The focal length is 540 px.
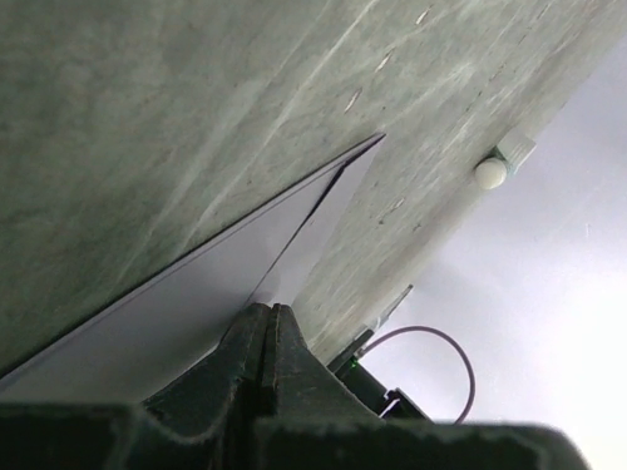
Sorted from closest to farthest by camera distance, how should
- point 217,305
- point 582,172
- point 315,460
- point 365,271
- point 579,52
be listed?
point 315,460, point 217,305, point 365,271, point 579,52, point 582,172

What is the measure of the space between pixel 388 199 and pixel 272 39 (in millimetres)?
139

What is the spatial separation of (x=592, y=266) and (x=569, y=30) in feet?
2.004

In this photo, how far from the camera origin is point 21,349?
0.224 ft

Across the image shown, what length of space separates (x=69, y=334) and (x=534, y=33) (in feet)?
0.618

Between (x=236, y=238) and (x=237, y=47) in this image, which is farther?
(x=236, y=238)

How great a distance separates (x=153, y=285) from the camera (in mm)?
86

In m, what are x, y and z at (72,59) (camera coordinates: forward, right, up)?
(0.044, -0.020, 0.014)

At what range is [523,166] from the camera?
807 mm

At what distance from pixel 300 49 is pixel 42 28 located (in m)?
0.039

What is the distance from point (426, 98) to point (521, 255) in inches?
29.44

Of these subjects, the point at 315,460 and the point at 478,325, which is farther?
the point at 478,325

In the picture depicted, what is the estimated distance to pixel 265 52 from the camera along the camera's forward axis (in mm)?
67

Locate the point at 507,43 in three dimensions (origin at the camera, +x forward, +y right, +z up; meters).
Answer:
(0.173, 0.061, 0.060)

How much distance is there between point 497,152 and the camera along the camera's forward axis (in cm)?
37.6

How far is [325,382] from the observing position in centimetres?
8.9

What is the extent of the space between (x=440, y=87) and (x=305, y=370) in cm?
8.8

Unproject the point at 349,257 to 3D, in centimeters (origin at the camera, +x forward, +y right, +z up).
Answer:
(21.8, 1.4, -0.9)

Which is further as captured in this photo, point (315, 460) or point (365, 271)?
point (365, 271)

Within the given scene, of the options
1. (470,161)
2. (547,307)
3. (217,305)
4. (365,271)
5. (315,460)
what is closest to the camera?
(315,460)

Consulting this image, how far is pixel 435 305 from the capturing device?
89.7 cm

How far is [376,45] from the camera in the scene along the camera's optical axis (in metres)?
0.092

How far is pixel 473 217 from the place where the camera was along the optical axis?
33.41 inches
